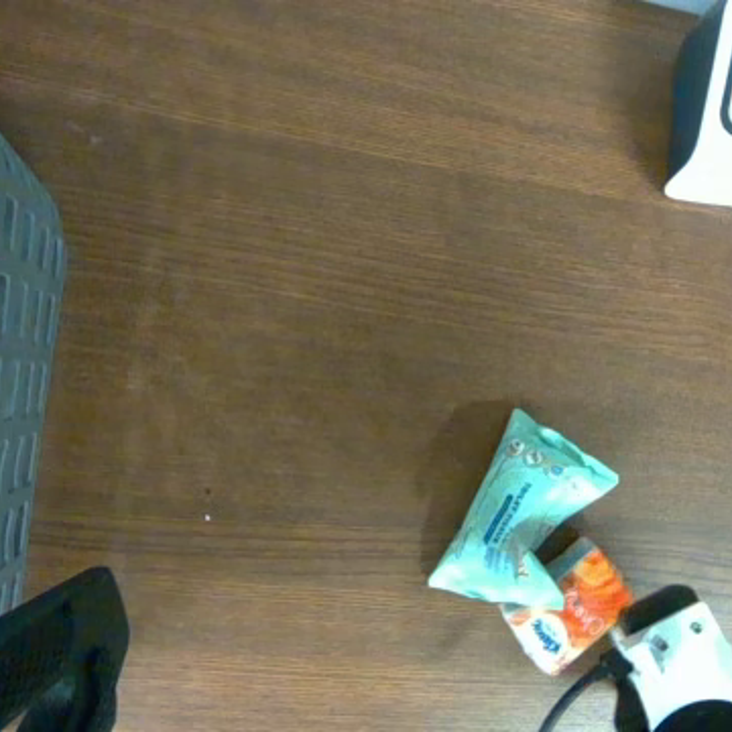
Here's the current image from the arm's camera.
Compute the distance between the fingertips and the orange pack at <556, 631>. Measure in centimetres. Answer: 35.7 cm
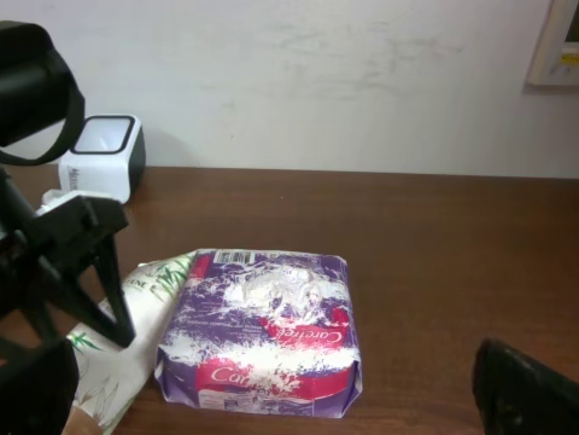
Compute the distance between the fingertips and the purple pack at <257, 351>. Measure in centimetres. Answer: 15.4 cm
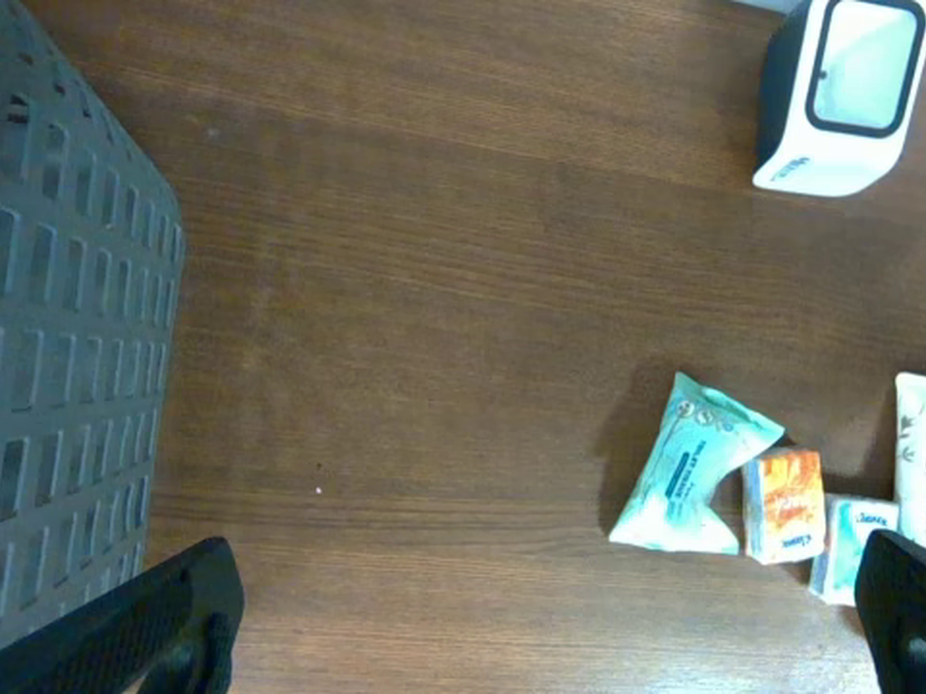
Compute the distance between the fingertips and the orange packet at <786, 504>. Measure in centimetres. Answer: 38.7 cm
